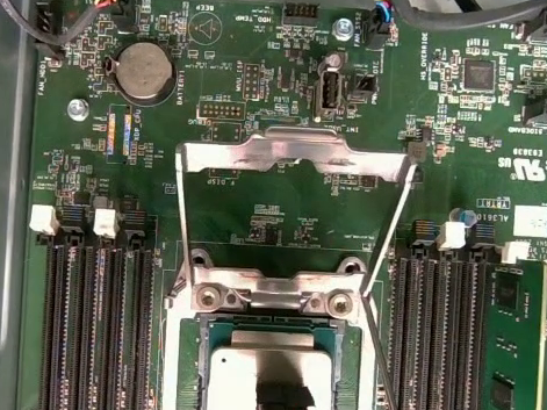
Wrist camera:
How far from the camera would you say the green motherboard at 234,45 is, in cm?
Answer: 17.0cm
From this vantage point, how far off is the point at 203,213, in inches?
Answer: 6.5in
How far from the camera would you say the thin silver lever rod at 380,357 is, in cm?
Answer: 16.5cm
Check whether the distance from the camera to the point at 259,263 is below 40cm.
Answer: Yes
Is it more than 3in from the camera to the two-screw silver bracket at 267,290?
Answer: Yes
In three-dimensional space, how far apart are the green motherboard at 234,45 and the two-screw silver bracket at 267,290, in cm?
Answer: 9.0cm
